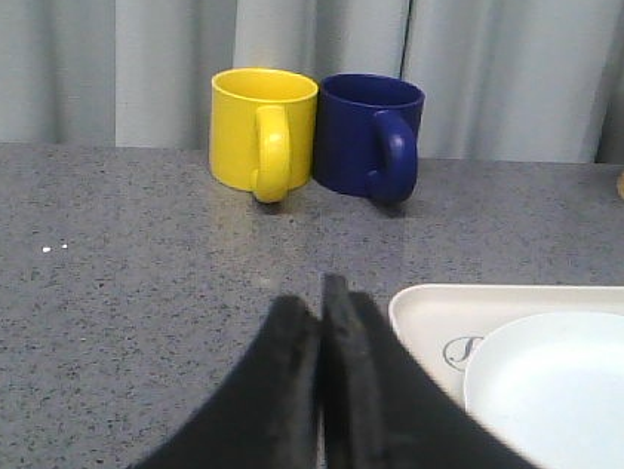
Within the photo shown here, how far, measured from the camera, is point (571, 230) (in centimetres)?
58.2

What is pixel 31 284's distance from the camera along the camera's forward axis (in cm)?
46.1

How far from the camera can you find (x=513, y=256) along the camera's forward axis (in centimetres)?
53.9

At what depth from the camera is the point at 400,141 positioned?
54.8 centimetres

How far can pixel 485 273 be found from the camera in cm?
51.5

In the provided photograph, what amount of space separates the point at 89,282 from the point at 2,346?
2.84 inches

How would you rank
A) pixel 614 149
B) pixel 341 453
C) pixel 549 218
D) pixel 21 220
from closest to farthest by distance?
pixel 341 453, pixel 21 220, pixel 549 218, pixel 614 149

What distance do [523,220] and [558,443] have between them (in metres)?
0.253

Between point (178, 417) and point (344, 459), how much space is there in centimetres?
28.9

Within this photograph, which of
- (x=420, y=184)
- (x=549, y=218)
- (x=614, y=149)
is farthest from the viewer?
(x=614, y=149)

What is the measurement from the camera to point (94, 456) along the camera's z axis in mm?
344

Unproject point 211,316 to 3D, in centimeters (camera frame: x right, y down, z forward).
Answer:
(-6.1, 4.9, 44.4)

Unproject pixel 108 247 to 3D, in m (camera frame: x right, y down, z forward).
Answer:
(-0.140, 0.008, 0.505)

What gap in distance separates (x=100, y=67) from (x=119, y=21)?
6.4 centimetres

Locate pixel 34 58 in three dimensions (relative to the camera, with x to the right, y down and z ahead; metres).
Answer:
(-0.244, -0.155, 0.635)

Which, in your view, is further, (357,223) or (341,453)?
(357,223)

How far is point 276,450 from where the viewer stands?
74 millimetres

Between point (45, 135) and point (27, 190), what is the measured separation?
11.8 cm

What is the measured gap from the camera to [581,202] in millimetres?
632

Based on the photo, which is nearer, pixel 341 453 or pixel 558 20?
pixel 341 453

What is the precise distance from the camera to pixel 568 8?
629 mm

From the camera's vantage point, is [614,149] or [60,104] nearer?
[60,104]
